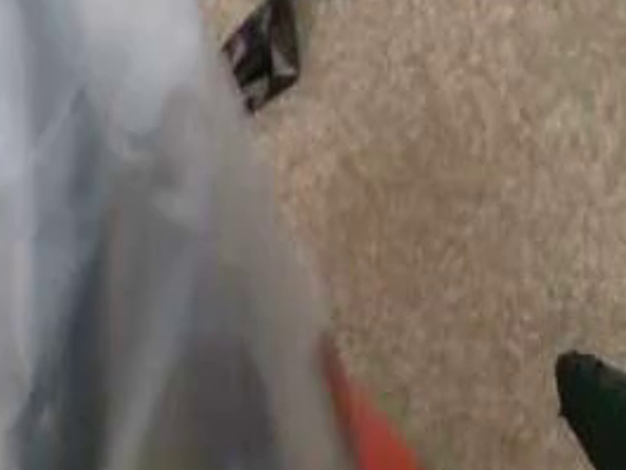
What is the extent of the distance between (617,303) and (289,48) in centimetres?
19.7

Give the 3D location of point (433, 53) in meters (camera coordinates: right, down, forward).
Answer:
(0.055, -0.064, 0.399)

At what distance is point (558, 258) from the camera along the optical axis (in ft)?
1.121

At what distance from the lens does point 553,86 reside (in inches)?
14.50

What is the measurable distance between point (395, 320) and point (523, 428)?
0.066 meters

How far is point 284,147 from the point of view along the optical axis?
0.420 m

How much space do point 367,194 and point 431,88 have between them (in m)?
0.047

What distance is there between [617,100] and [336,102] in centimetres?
12.8

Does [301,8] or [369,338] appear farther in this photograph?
[301,8]

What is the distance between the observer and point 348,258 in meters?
0.383

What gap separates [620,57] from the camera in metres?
0.360

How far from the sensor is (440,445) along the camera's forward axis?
0.335 meters

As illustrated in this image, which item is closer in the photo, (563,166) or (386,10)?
(563,166)

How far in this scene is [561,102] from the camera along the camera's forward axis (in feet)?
1.194

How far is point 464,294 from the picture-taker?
353mm

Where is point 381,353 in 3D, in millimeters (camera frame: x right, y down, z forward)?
(30, 41, 360)

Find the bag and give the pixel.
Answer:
(69, 402)
